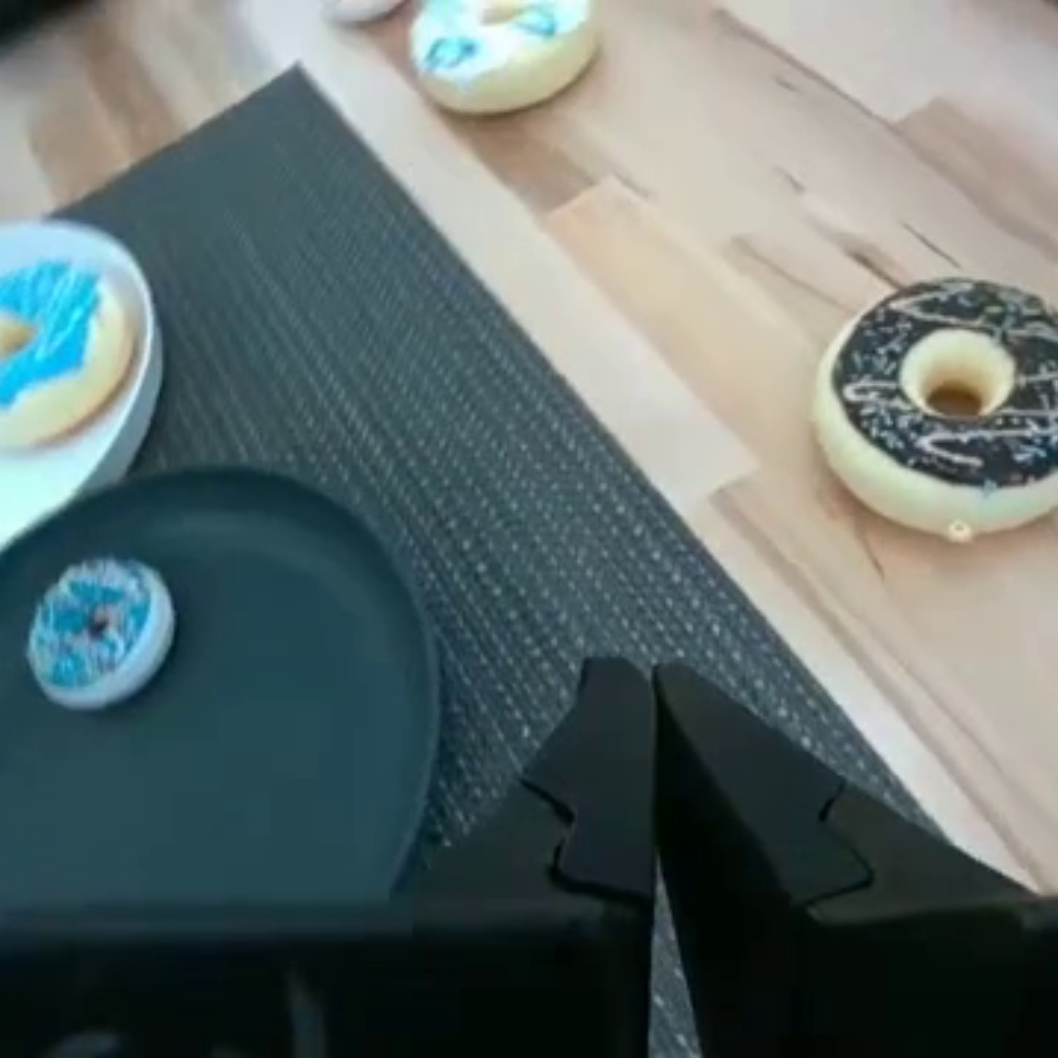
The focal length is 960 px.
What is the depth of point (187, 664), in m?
0.313
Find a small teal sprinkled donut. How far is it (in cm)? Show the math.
Pixel: (104, 611)
Edges: (30, 635), (172, 635)
Size in the image = 172 - 30 = 142 px
Physical size ≈ 4.9 cm
Depth = focal length × physical size / size in the image = 960 × 4.9 / 142 = 33.1 cm
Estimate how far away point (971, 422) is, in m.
0.267
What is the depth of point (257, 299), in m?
0.403
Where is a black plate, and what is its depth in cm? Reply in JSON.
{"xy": [231, 791], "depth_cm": 28.8}
